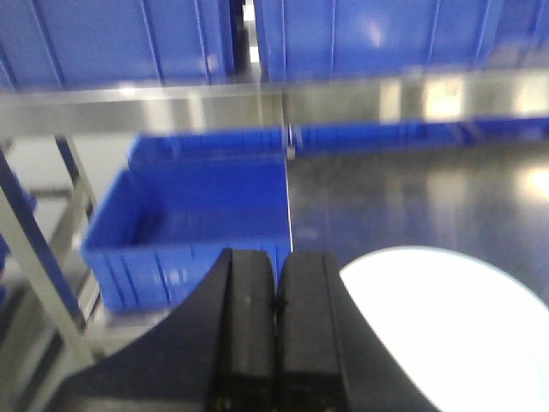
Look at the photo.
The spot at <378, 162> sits 0.558 meters from the camera.
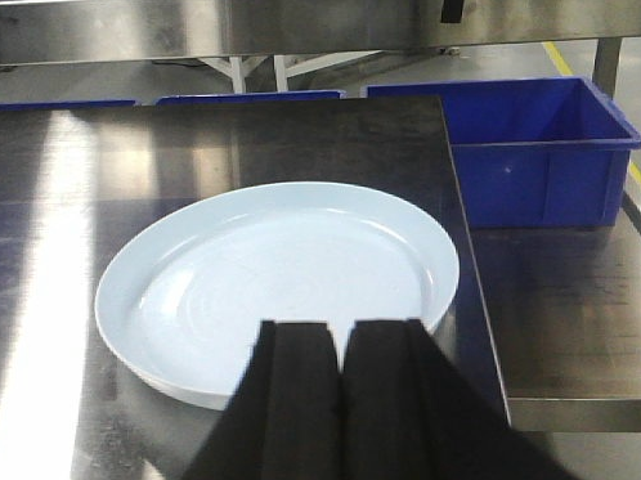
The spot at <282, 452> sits 0.083 meters from the camera.
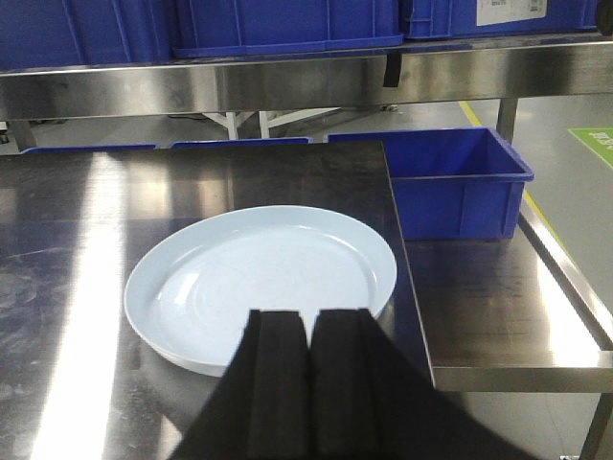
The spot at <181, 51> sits 0.738 meters from the camera.
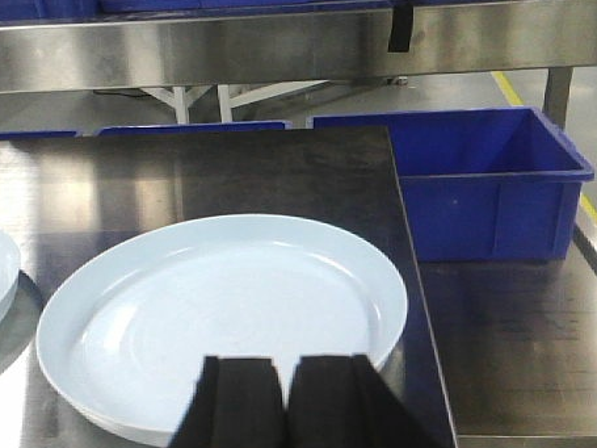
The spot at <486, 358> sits 0.876 meters from the camera.
